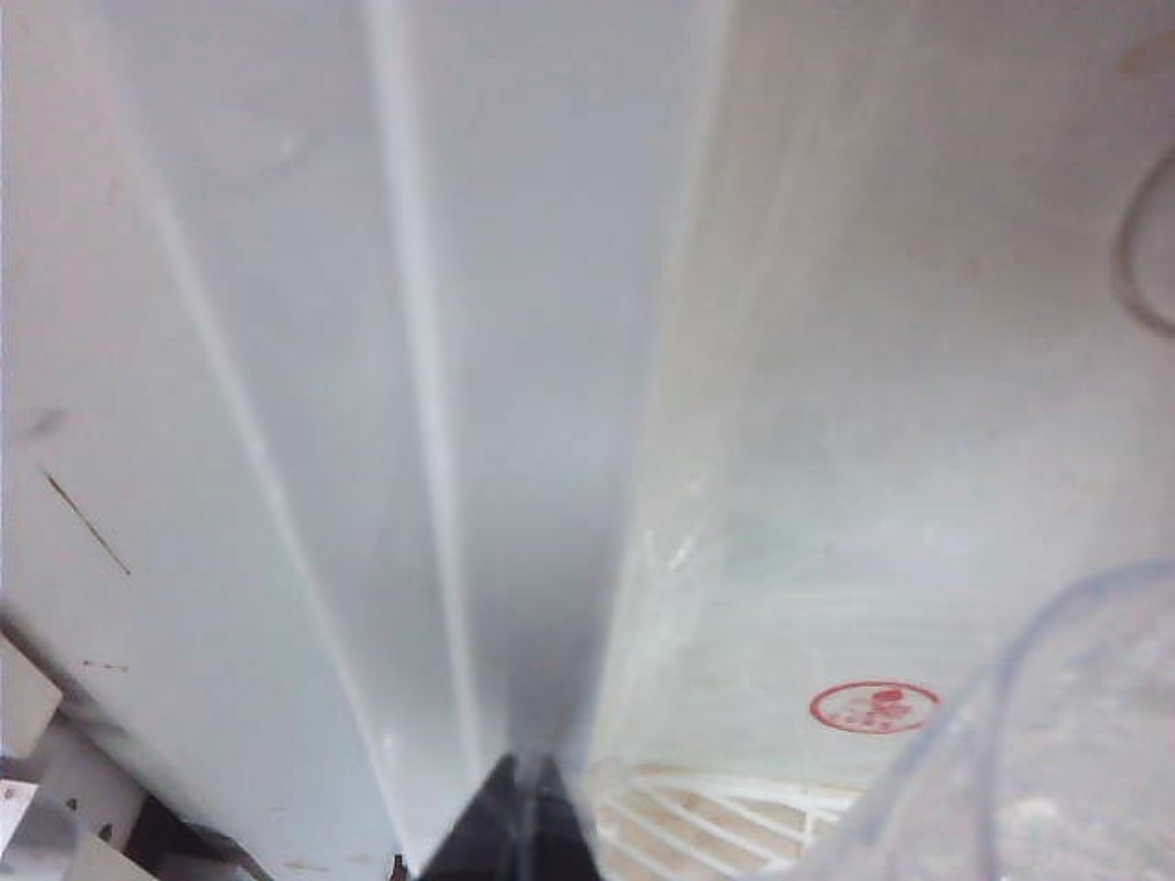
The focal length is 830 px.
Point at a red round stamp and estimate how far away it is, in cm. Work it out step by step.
Pixel: (863, 707)
Endpoints: (810, 707), (933, 707)
Span in the image = 933 − 810 = 123 px
Real span ≈ 2.4 cm
Distance = focal length × real span / span in the image = 830 × 2.4 / 123 = 16.2 cm
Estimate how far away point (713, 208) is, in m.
0.089
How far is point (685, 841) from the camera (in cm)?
20.0
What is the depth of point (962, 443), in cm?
10.9
